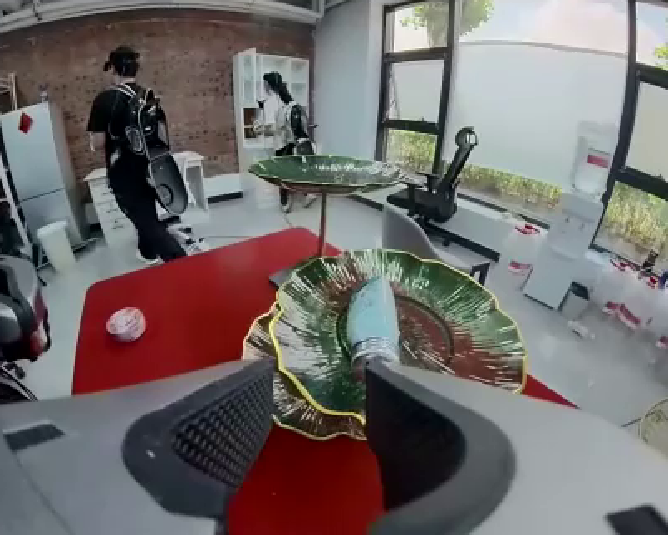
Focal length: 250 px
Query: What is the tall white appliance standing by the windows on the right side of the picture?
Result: A water dispenser
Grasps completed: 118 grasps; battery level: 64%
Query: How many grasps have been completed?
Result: 118 grasps have been completed.
Query: depth of the pale blue tube at x=369, y=321
Answer in a sentence.
Result: The pale blue tube at x=369, y=321 is at a depth of 0.18 m.
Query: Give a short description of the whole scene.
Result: A gripper reaches over a red table holding green dishes with wavy gold rims, a pale blue item and a small round pink container. Behind it, two people wearing backpacks are in a bright room with large windows, an office chair and white furniture.
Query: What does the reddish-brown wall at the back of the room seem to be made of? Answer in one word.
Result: Brick
Query: how far the surface at x=434, y=135 from the pale blue tube at x=369, y=321
Answer in a sentence.
Result: In the real scene, the surface at x=434, y=135 and the pale blue tube at x=369, y=321 are separated by 3.09 m, point to point.
